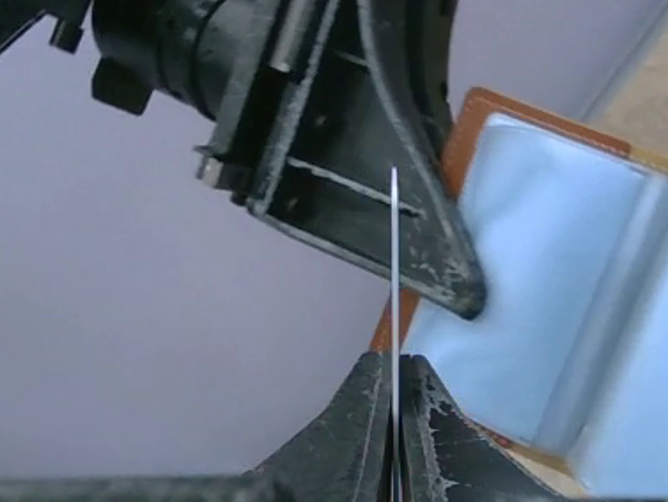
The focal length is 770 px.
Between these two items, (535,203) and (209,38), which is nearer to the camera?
(535,203)

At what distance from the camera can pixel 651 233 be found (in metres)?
0.199

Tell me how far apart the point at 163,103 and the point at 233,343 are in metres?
0.217

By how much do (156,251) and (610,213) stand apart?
0.509 meters

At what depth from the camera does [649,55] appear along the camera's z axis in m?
0.703

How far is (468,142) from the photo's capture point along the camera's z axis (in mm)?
238

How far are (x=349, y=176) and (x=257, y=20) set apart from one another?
59 millimetres

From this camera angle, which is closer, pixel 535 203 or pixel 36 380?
pixel 535 203

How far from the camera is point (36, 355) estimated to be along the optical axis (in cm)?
64.5

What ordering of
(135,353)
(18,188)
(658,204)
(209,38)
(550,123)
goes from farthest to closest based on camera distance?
1. (135,353)
2. (18,188)
3. (209,38)
4. (550,123)
5. (658,204)

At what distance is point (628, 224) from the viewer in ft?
0.668

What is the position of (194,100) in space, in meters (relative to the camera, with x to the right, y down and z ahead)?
(-0.052, -0.056, 0.294)

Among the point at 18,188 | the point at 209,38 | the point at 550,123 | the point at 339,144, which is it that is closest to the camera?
the point at 550,123

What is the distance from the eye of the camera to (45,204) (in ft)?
2.054

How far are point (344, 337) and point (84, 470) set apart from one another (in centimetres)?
25.4

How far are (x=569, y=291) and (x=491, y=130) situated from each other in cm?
5.4

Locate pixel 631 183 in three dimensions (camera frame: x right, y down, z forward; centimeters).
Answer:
(8.1, -1.8, 20.3)

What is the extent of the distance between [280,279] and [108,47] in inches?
16.15

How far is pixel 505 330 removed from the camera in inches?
8.98

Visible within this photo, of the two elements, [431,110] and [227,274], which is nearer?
[431,110]

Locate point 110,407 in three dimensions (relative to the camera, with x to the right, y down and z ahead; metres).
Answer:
(-0.188, 0.133, 0.676)

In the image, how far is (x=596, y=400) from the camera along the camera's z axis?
213 mm

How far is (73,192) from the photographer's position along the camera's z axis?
63.1 cm
